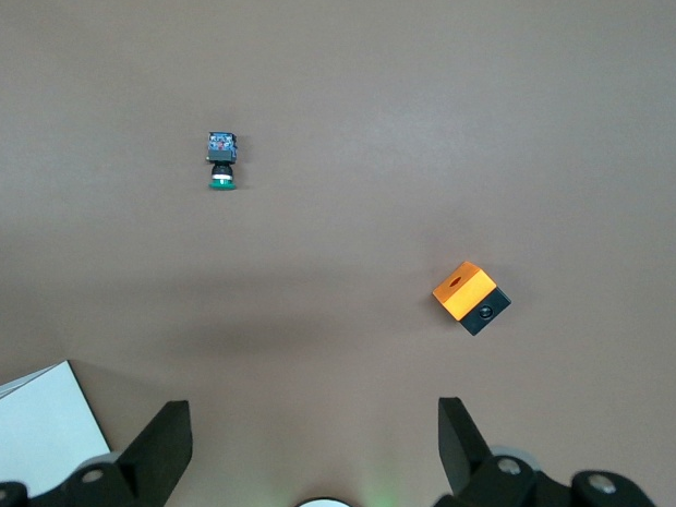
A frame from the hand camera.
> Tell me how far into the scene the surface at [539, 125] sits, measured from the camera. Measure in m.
Approximately 0.604 m.
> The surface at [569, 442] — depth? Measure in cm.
67.3 cm.
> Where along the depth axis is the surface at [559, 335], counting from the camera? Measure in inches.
Looks like 25.5 in.
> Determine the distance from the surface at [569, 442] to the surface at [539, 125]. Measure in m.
Roughly 0.503 m.
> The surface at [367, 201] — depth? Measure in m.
It's roughly 0.627 m from the lens.
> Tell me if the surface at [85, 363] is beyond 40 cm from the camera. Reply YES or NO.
YES
